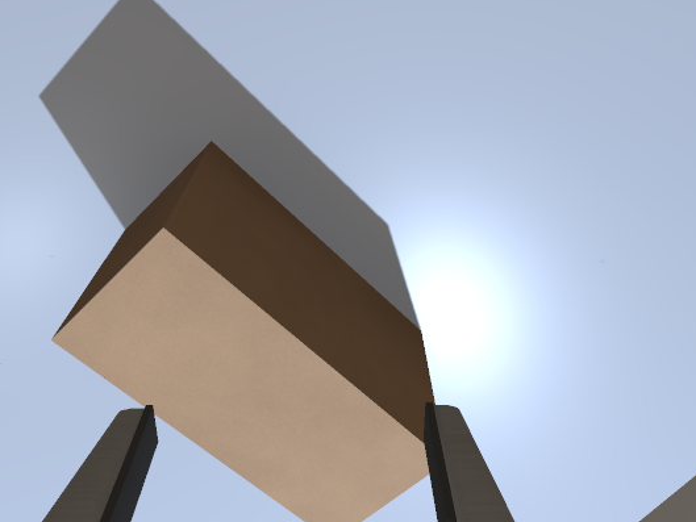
measured distance the spot at pixel x=287, y=454 to the block at x=259, y=347: 4.4 cm
camera distance the spot at pixel x=529, y=389 minus the block at x=259, y=347: 11.0 cm
the spot at pixel x=280, y=15 camera range: 24.7 cm
the spot at pixel x=107, y=104 camera range: 26.1 cm
estimated depth of the spot at pixel x=511, y=117: 26.5 cm
est. distance the spot at pixel x=107, y=104 to the spot at pixel x=365, y=491: 17.1 cm
the spot at pixel x=467, y=349 depth estimate: 31.4 cm
